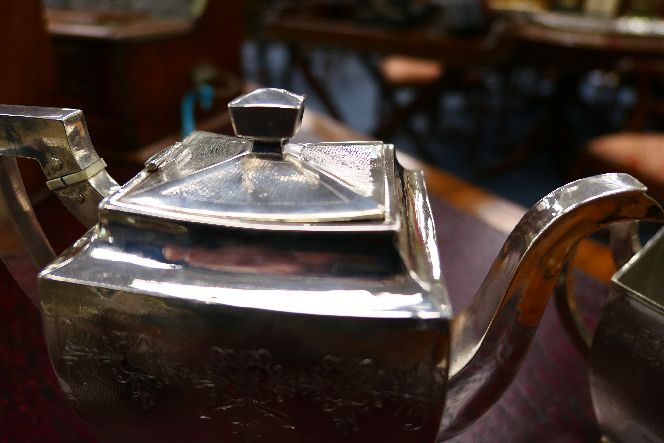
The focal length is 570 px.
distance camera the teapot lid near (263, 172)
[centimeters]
20.2
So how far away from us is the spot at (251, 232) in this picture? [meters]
0.184
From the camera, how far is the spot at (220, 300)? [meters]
0.179
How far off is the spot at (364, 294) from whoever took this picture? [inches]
7.1
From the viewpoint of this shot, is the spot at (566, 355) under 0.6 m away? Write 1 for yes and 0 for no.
1
